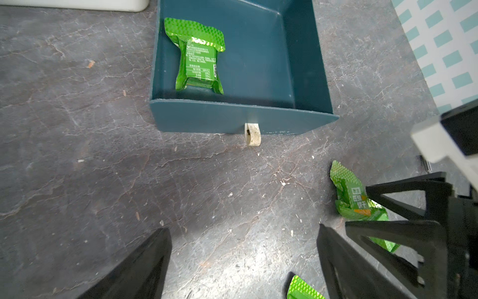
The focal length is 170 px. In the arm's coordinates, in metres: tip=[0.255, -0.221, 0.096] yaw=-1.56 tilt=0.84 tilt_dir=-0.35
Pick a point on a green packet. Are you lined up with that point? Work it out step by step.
Green packet: pixel (198, 39)
Spot straight below the gripper: (209, 222)
Offset right in the image ~ -0.030 m
Offset up in the image ~ 0.189 m
Image right, in the arm's axes = (cos(yaw), sin(yaw)) = (cos(-1.56), sin(-1.56)) = (0.011, -1.000)
Image up, in the arm's axes = (-sin(yaw), cos(yaw)) = (1.000, 0.011)
Move = offset right * image right + offset up * image up = -0.030 * (0.011, -1.000) + 0.189 * (1.000, 0.011) = (0.189, 0.032) m
Goal = tip + move = (0.255, -0.221) + (0.189, 0.032) = (0.444, -0.189) m
Distance to move = sqrt(0.189**2 + 0.032**2) = 0.192 m
Lined up (within 0.02 m)? 0.192 >= 0.02, so no
